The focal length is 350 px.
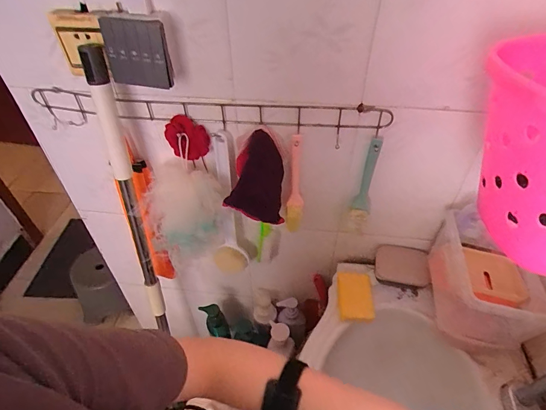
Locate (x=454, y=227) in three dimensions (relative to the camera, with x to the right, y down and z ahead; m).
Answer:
(0.321, 0.039, 0.627)

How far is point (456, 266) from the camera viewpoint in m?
0.59

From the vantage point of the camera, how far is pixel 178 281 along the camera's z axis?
97.1 centimetres

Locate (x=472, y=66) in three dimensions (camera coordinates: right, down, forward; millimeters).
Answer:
(275, -191, 487)

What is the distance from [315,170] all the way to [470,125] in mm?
253

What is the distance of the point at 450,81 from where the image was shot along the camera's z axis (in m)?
0.50

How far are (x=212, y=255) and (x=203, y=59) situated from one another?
16.01 inches

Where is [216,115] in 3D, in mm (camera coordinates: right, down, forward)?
(-93, -148, 584)

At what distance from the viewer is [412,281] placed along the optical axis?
0.73 metres

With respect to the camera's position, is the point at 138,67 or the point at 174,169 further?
the point at 174,169

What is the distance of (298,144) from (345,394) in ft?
1.23

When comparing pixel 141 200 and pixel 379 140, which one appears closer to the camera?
pixel 379 140

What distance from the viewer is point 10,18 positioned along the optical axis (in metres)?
0.54

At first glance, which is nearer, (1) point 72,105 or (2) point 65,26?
(2) point 65,26

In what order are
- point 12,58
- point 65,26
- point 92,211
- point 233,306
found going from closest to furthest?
point 65,26 < point 12,58 < point 92,211 < point 233,306

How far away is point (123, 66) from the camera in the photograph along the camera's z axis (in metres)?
0.52

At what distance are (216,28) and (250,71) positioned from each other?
0.08m

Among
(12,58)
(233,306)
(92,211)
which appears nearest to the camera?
(12,58)

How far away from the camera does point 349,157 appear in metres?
0.61

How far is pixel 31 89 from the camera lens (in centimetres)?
61.5

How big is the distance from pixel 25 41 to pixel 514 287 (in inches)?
36.35

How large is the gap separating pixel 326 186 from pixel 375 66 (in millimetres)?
231

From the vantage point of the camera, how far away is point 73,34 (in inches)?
20.20
